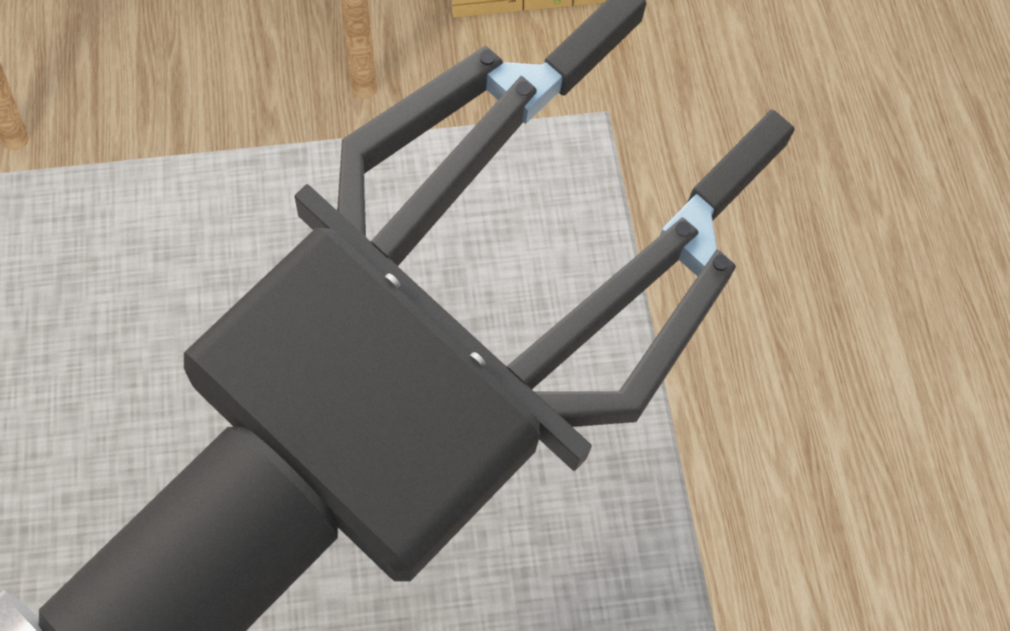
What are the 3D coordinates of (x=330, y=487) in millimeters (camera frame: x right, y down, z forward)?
(-48, 47, 472)

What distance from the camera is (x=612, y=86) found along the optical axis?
1.88 meters

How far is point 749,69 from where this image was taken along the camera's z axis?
189.6cm

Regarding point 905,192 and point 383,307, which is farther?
point 905,192

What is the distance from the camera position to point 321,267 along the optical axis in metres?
0.49

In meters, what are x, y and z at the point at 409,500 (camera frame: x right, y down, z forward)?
(-0.026, 0.051, 0.472)

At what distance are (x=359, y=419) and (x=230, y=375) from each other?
1.51 inches

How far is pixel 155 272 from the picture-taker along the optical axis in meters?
0.66

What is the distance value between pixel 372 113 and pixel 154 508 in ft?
4.67

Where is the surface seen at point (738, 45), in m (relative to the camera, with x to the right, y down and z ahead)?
(0.262, -0.302, 1.915)

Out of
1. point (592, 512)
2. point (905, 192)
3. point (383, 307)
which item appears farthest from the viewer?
point (905, 192)

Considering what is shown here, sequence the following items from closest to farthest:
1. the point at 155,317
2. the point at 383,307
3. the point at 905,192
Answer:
1. the point at 383,307
2. the point at 155,317
3. the point at 905,192

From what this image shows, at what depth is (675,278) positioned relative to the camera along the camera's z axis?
174.4cm

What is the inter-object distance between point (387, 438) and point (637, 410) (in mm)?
73

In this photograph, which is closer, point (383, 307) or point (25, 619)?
point (25, 619)

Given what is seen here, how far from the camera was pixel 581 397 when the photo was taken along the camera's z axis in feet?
1.61

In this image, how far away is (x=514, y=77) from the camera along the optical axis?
0.52m

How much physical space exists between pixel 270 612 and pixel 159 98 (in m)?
1.37

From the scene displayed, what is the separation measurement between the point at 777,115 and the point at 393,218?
0.12 metres

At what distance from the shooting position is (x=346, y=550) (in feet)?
1.95

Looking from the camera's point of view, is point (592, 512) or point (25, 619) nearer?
point (25, 619)

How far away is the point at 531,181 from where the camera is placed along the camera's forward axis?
0.68m

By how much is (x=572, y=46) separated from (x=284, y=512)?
0.555 feet
